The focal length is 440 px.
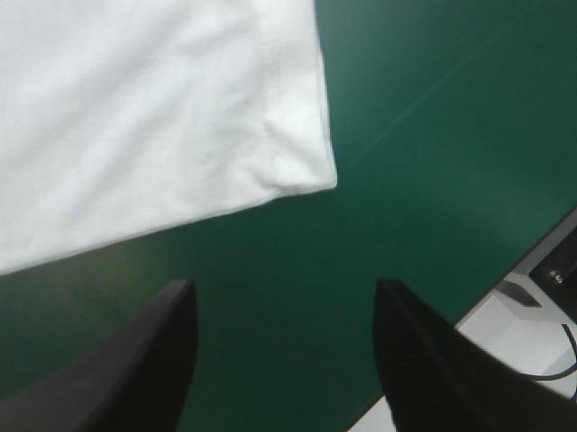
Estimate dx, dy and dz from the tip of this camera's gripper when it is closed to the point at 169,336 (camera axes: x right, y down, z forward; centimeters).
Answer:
(-2.6, -0.1, -2.6)

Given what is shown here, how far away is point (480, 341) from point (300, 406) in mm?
227

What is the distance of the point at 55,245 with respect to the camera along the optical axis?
160 mm

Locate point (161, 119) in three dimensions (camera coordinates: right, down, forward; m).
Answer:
(-0.043, -0.026, 0.156)

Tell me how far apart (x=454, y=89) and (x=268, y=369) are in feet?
0.45

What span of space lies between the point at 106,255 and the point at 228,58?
0.276 ft

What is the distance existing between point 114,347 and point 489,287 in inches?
6.83

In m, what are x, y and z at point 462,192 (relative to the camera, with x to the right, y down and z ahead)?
(0.074, -0.001, 0.187)

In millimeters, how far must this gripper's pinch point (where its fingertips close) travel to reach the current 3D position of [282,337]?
74

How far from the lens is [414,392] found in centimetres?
9.0

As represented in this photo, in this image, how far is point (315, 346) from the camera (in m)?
0.19

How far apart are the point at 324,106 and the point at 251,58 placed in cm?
3.2

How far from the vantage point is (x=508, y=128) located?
0.604 feet

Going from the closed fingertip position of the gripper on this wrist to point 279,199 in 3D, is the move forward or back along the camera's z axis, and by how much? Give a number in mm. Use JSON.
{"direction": "forward", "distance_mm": 53}

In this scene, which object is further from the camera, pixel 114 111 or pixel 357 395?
pixel 357 395

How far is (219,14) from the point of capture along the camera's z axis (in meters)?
0.15

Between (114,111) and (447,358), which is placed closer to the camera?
(447,358)

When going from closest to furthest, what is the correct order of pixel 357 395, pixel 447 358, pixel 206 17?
pixel 447 358
pixel 206 17
pixel 357 395

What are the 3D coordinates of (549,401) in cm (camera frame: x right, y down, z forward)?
(3.9, 3.1, 6.6)

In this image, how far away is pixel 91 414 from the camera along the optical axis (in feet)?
0.20

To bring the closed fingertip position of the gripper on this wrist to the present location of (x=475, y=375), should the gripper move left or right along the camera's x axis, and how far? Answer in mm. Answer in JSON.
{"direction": "right", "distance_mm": 30}

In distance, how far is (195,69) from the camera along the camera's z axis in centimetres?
15.4

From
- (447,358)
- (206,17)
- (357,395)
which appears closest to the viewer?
(447,358)

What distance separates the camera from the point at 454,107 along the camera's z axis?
177mm

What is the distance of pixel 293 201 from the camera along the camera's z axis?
0.17 m

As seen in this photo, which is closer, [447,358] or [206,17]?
[447,358]

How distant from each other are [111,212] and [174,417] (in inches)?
3.30
